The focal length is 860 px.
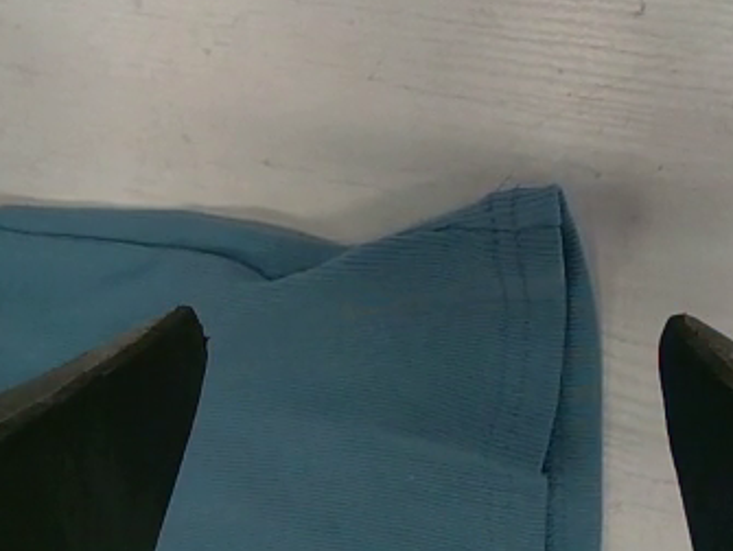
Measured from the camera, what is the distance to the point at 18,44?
0.894 ft

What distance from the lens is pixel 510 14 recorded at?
21.8 centimetres

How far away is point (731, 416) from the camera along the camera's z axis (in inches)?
4.27

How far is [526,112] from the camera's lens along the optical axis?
0.223 meters

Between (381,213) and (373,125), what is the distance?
0.025 meters

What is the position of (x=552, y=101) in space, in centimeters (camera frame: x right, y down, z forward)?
(4.9, -4.6, 22.0)

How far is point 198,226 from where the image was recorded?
10.40 inches

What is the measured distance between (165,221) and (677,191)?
15.1 cm

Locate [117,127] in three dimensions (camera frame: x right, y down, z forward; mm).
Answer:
(-75, -45, 267)

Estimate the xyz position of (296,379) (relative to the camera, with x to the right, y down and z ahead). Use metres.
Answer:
(-0.020, 0.031, 0.265)

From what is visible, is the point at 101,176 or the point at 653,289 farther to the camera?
the point at 101,176

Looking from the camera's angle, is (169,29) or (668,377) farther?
(169,29)

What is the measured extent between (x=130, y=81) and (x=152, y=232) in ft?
0.150

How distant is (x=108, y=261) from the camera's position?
27.8 cm

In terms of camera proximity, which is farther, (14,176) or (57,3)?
(14,176)

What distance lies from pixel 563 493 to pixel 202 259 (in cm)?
12.7

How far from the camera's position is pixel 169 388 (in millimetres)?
140

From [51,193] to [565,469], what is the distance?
180 mm

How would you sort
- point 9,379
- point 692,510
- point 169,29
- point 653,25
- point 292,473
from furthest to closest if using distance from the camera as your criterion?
point 9,379
point 292,473
point 169,29
point 653,25
point 692,510

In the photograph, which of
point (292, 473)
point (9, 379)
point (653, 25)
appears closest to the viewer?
point (653, 25)

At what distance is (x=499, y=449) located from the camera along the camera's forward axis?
248mm

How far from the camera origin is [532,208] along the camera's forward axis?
22.5cm

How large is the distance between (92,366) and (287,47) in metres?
0.144
